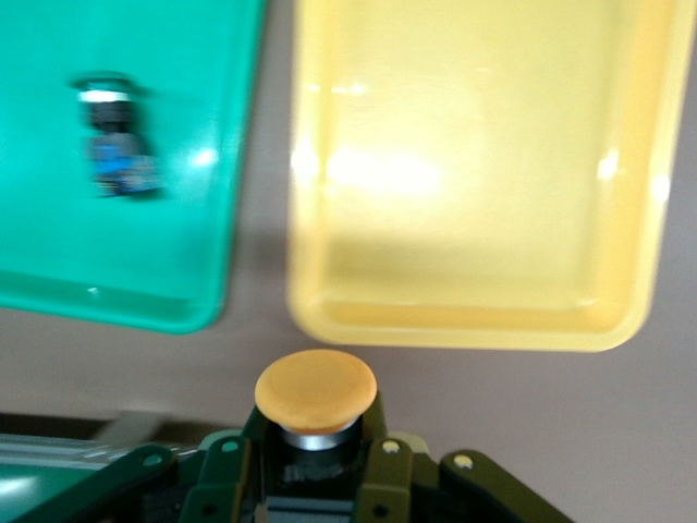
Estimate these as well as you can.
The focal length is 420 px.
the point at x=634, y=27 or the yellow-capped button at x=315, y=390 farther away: The point at x=634, y=27.
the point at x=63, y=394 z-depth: 32.9 cm.
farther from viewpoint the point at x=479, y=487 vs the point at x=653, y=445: The point at x=653, y=445.
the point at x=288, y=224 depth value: 31.9 cm.
